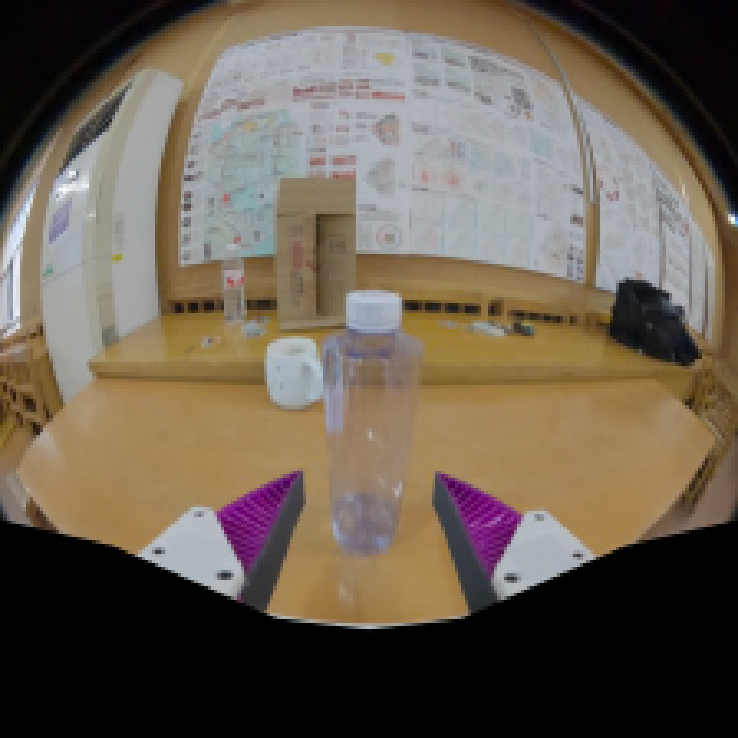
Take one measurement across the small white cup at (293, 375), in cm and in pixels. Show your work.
True size ≈ 11.2 cm
Edges: (293, 340), (293, 406)
Size in pixels = 406 − 340 = 66 px
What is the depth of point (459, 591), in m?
0.192
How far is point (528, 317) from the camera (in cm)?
103.4
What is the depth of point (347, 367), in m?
0.161
